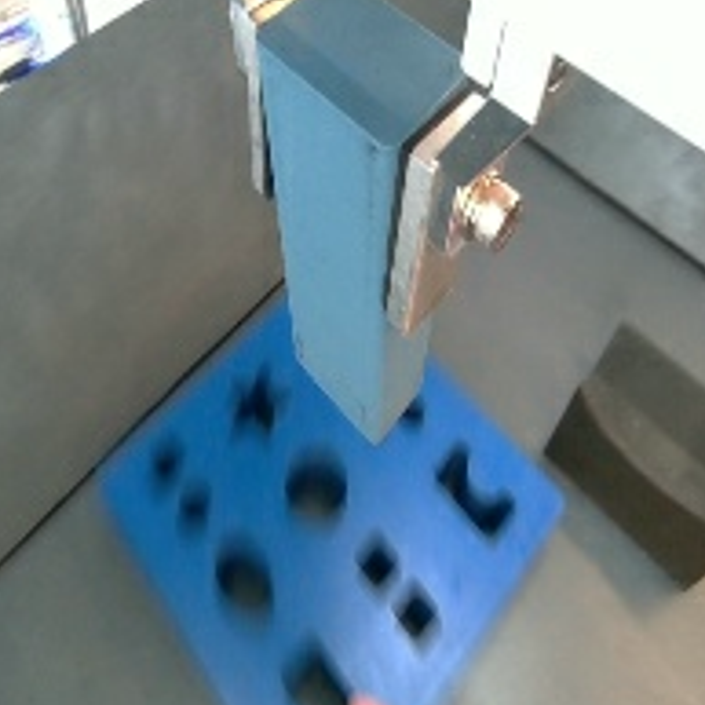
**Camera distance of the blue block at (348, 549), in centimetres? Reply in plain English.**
I'd say 37.6 cm.

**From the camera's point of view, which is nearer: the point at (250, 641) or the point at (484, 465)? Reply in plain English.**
The point at (250, 641) is nearer the lens.

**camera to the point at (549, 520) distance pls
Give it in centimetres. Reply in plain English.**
About 39.2 cm from the camera.

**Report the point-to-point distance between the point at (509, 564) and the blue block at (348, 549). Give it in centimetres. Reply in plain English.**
Estimated: 10.4 cm.

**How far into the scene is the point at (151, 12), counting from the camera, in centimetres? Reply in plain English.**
I'd estimate 42.5 cm.

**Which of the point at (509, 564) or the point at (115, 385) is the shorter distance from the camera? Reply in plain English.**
It's the point at (509, 564).

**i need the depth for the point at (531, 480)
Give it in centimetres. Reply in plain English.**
The depth is 40.3 cm.

